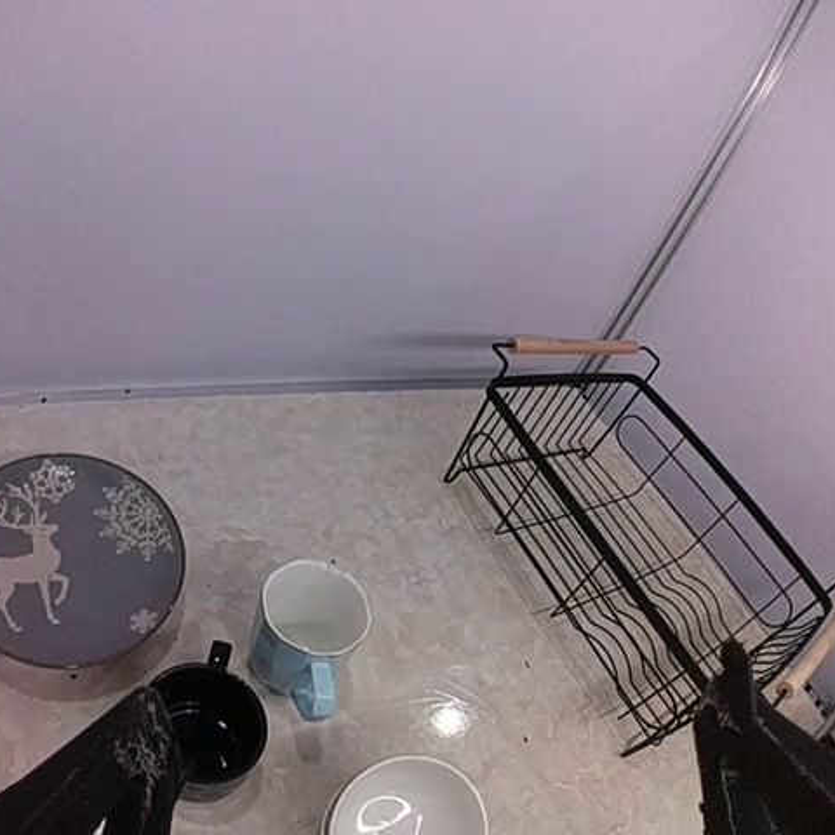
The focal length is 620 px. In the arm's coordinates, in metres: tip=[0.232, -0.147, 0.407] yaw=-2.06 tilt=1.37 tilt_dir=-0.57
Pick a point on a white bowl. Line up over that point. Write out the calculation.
White bowl: pixel (406, 795)
Spot straight below the gripper: below the picture
Error right in the picture ≈ 0.121 m
Error up in the picture ≈ 0.094 m
Picture right, in the arm's axes = (cos(yaw), sin(yaw)) = (cos(-2.06), sin(-2.06)) = (-0.470, -0.883)
Picture up, in the arm's axes = (-sin(yaw), cos(yaw)) = (0.883, -0.470)
Move = error right × picture right + error up × picture up = 0.121 × (-0.470, -0.883) + 0.094 × (0.883, -0.470) = (0.026, -0.151) m
New position = tip + move = (0.232, -0.147) + (0.026, -0.151) = (0.258, -0.298) m
Distance to move = √(0.026² + (-0.151)²) = 0.153 m
Lined up already (within 0.02 m)? 0.153 ≥ 0.02, so no
